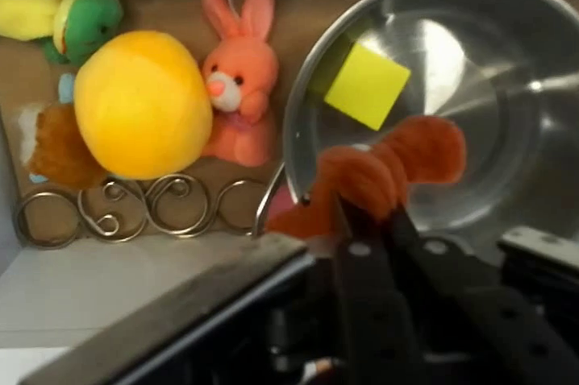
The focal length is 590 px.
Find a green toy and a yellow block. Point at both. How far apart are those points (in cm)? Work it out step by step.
Green toy: at (28, 10), depth: about 25.6 cm
Yellow block: at (367, 84), depth: about 25.4 cm
Difference across the image: about 15.0 cm
Depth difference = 25.6 - 25.4 = 0.2 cm
Distance = sqrt(difference across the image^2 + depth difference^2) = sqrt(15.0^2 + 0.2^2) = 15.0 cm
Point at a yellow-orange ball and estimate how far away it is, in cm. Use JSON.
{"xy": [142, 104], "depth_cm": 23.9}
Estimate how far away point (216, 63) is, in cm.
26.5
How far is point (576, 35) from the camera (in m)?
0.24
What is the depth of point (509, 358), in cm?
8.6
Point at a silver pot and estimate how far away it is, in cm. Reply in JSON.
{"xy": [528, 124], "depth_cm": 28.9}
